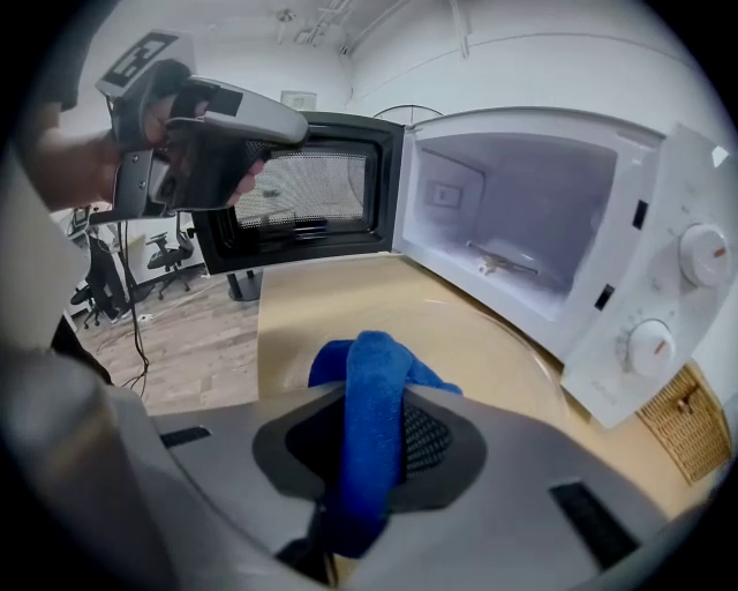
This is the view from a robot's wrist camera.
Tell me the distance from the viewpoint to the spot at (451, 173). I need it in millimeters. 315
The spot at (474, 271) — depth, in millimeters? 229
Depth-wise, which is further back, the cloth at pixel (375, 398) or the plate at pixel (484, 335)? plate
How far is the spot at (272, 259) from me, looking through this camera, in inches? 10.5
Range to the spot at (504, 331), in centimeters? 18.6
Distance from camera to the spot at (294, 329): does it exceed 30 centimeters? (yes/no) no
